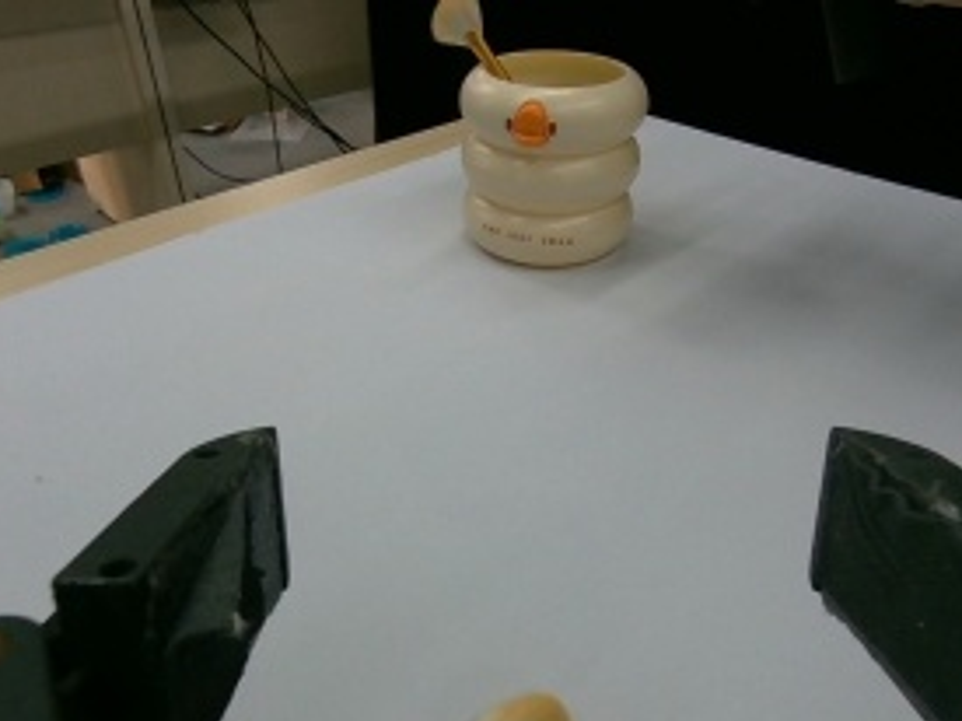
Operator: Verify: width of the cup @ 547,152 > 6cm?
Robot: yes
